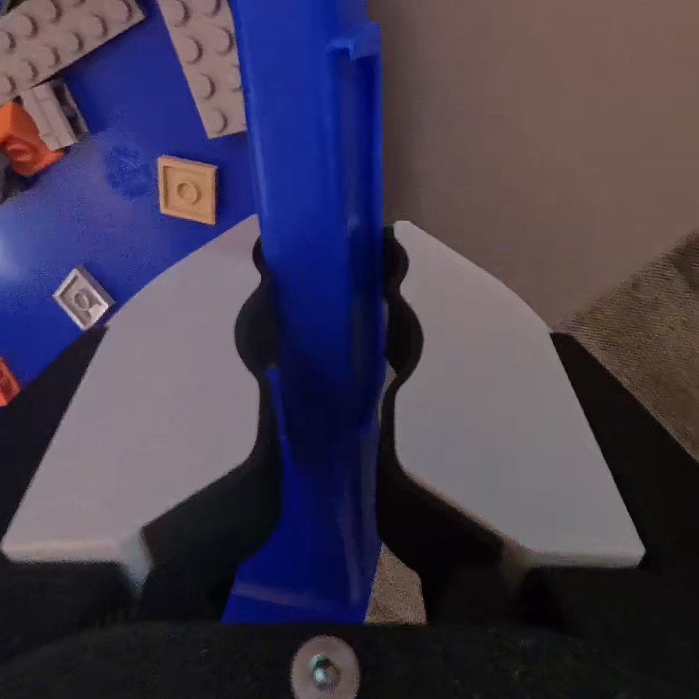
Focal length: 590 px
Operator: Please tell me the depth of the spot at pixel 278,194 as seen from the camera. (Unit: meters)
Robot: It's roughly 0.097 meters from the lens.
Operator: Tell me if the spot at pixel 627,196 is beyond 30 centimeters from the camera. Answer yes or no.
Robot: No
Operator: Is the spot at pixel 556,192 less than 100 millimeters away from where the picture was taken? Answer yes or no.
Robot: No
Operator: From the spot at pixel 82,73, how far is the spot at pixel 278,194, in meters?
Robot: That's roughly 0.089 meters.
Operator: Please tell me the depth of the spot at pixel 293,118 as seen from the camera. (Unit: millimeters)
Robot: About 89 millimeters from the camera.
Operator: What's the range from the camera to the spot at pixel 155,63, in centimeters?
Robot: Around 13.9 centimeters.
